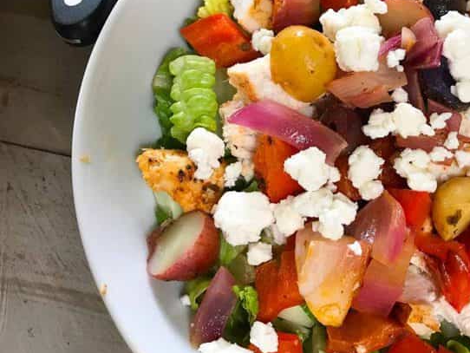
The range from the camera to the crumbled feta cheese at <461, 50> is 45.7 cm.
From where the picture was taken, the grilled chicken piece at <180, 179> is about 46.6 cm away.
Measured point to point, the grilled chicken piece at <180, 179> and the baby potato at <303, 62> are 7.4 cm apart.
